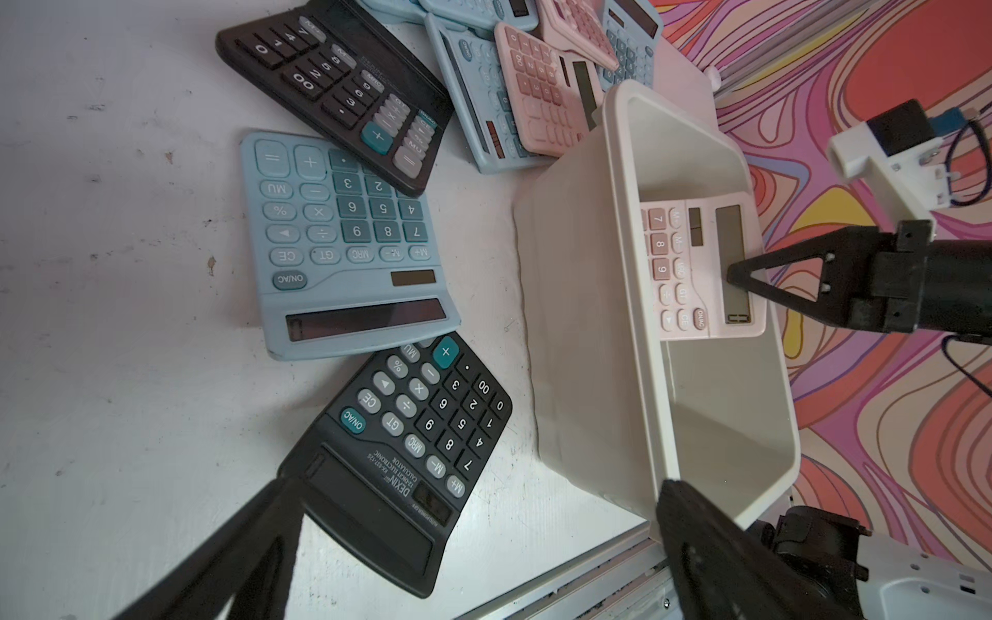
> Which direction in the camera image, left or right, would you advise sending the gripper so it ends up farther from the light blue calculator at 349,274?
1) right
2) left
1)
> Which direction, right or left, would the light blue calculator at 349,274 travel in this view if relocated to the gripper's other side?
1) right
2) left
1)
